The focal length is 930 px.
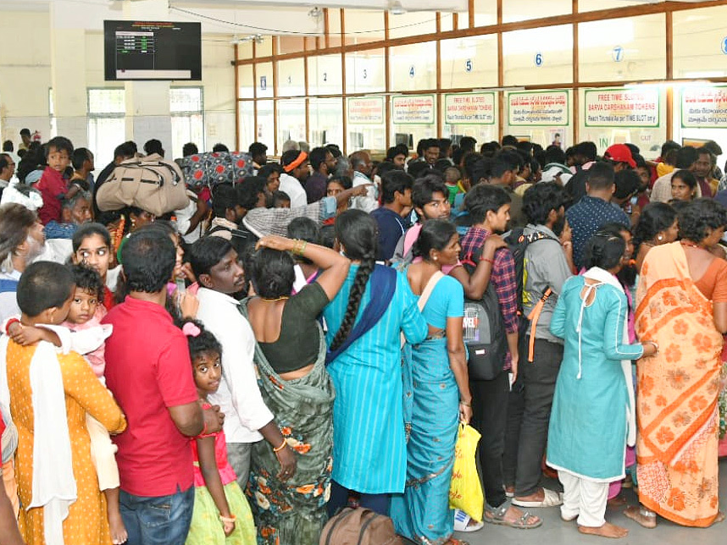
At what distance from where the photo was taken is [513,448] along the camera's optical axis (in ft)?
15.7

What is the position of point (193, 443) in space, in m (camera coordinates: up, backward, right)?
(-0.59, -3.21, -0.58)

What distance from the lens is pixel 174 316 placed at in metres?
3.31

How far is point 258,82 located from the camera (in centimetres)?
1873

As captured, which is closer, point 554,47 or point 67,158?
point 67,158

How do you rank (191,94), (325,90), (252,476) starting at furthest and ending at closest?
(191,94) > (325,90) > (252,476)

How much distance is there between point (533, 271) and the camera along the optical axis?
4.56 meters

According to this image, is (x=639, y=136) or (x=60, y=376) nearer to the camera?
(x=60, y=376)

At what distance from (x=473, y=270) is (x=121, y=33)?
6.29 meters

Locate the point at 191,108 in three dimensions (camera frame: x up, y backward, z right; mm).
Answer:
(3542, -19879, -3727)

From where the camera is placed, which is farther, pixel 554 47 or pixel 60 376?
pixel 554 47

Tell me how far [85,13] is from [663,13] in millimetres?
7752

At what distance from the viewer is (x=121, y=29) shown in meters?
9.29

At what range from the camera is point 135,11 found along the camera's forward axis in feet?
32.4

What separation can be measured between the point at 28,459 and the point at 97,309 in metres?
0.59

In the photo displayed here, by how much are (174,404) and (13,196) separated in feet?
11.7

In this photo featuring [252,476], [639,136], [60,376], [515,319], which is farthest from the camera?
[639,136]

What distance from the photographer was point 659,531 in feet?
14.7

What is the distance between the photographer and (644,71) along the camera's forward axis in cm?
1031

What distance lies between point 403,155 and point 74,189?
456 cm

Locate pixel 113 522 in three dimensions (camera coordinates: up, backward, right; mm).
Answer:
(-810, -3019, -811)

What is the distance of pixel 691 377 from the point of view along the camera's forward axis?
4398 mm

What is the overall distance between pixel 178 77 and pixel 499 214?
6.06 metres
